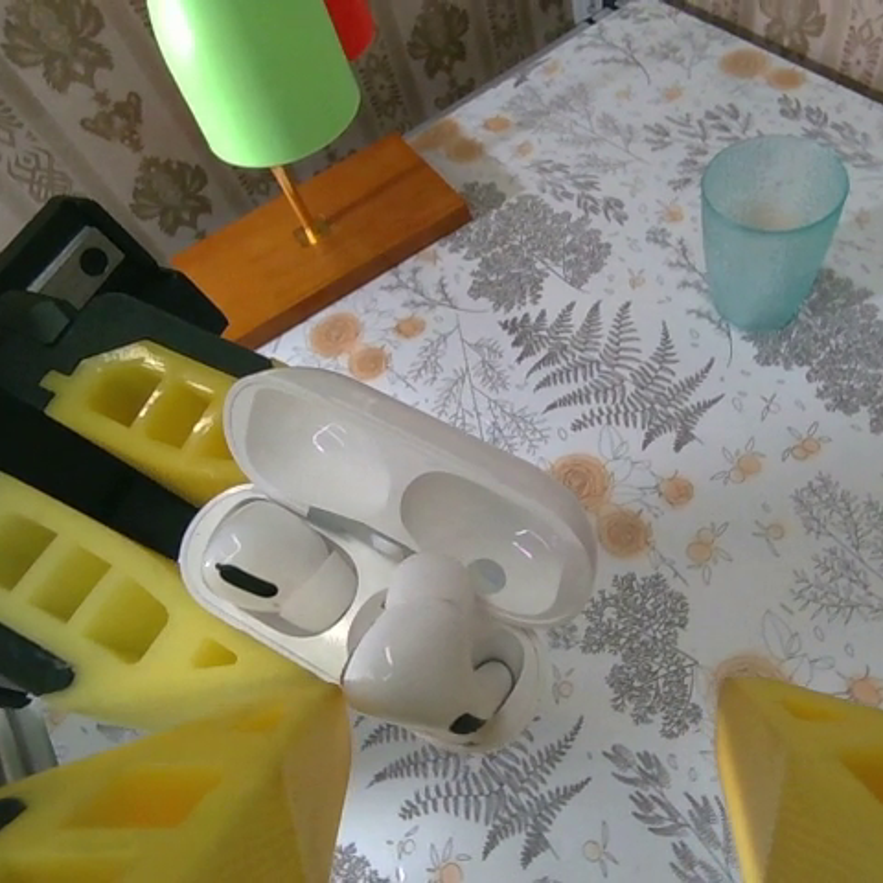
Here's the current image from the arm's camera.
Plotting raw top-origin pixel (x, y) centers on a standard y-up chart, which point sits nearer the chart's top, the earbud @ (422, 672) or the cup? the earbud
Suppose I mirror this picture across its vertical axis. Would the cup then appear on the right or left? left
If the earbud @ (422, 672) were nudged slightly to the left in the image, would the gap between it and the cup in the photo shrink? no
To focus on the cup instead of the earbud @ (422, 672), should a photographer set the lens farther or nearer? farther
